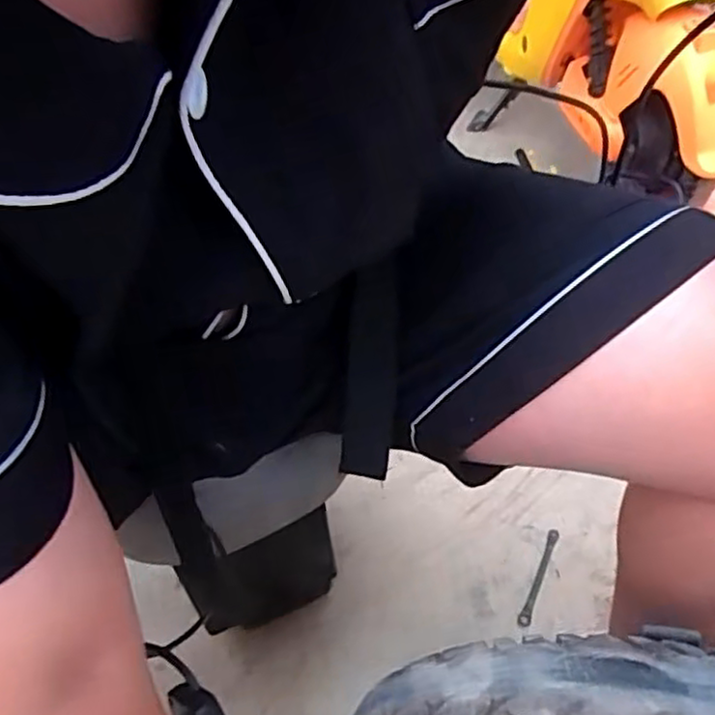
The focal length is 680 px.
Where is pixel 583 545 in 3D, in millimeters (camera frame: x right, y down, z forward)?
(284, 237, 859)

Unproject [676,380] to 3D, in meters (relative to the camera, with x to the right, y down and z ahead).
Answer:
(0.172, 0.012, 0.366)

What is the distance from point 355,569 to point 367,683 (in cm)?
14.0

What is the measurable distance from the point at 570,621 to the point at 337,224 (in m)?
0.683

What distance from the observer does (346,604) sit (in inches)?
31.36

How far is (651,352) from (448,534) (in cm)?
57.2

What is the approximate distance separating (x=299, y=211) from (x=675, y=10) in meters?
1.220

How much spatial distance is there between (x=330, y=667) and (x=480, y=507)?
0.976 ft

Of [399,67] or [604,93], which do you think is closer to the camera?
[399,67]

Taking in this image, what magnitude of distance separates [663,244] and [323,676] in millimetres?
565

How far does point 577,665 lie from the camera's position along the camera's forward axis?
325mm

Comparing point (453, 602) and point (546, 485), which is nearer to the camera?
point (453, 602)

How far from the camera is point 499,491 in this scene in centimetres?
93.2

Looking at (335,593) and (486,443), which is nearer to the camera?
(486,443)

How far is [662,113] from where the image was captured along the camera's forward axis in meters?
1.210

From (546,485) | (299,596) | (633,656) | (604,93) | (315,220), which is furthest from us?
(604,93)

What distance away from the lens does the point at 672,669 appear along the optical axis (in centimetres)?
31.2

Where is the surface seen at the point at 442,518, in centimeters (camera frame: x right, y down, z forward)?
(11.3, 21.4, 90.8)

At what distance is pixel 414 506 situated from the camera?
0.921 m

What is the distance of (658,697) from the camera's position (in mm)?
303

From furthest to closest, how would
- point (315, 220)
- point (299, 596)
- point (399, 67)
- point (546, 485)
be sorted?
1. point (546, 485)
2. point (299, 596)
3. point (315, 220)
4. point (399, 67)

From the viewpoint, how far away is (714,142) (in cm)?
115.6

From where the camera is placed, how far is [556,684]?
1.057 feet
